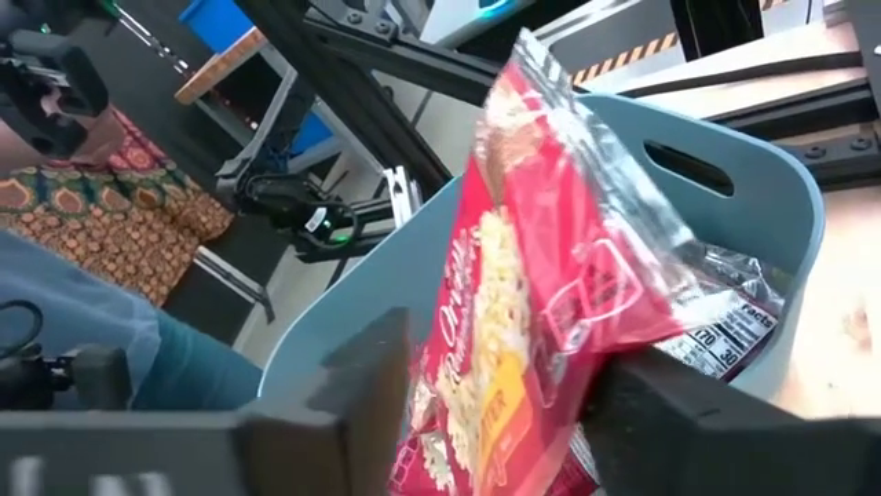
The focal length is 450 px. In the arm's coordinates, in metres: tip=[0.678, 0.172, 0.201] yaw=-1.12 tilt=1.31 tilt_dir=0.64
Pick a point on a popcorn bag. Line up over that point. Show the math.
Popcorn bag: at (570, 288)
Where the gripper would land: (485, 325)
Error right in the image ≈ 0.025 m
Error up in the image ≈ -0.012 m (measured parallel to the ground, though from here the point appears above the landing spot)
Image right, in the arm's axes = (cos(yaw), sin(yaw)) = (cos(-1.12), sin(-1.12)) = (0.436, -0.900)
Image up, in the arm's axes = (-sin(yaw), cos(yaw)) = (0.900, 0.436)
Move = error right × image right + error up × image up = 0.025 × (0.436, -0.900) + (-0.012) × (0.900, 0.436) = (0.000, -0.028) m
Target = tip + move = (0.678, 0.172) + (0.000, -0.028) = (0.678, 0.144) m
Length of the move = √(0.000² + (-0.028)²) = 0.028 m
Lined up before moving (within 0.02 m)? 0.028 ≥ 0.02, so no
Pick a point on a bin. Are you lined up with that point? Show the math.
Bin: at (763, 221)
Where the gripper would land: (485, 325)
Error right in the image ≈ 0.093 m
Error up in the image ≈ 0.092 m
Image right, in the arm's axes = (cos(yaw), sin(yaw)) = (cos(-1.12), sin(-1.12)) = (0.436, -0.900)
Image up, in the arm's axes = (-sin(yaw), cos(yaw)) = (0.900, 0.436)
Move = error right × image right + error up × image up = 0.093 × (0.436, -0.900) + 0.092 × (0.900, 0.436) = (0.123, -0.044) m
Target = tip + move = (0.678, 0.172) + (0.123, -0.044) = (0.801, 0.128) m
Length of the move = √(0.123² + (-0.044)²) = 0.131 m
Lined up (within 0.02 m)? 0.131 ≥ 0.02, so no
